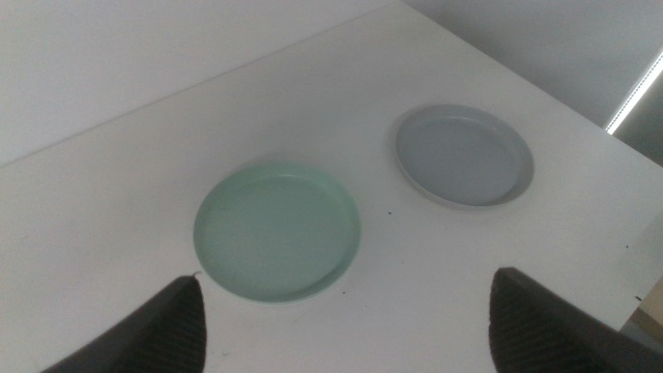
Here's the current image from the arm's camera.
[INFO] point 350,152 depth from viewpoint (cm): 65.7
[INFO] point 521,295 compared to point 291,86, nearer: point 521,295
[INFO] point 336,169 depth (from camera) (cm): 63.7
[INFO] nearest to cam (point 109,308|point 499,124): point 109,308
[INFO] point 178,181 range from camera (cm): 60.4
[INFO] point 521,295 → point 109,308 length (cm): 48.2
[INFO] direct distance point 499,124–point 178,181 (cm): 44.8
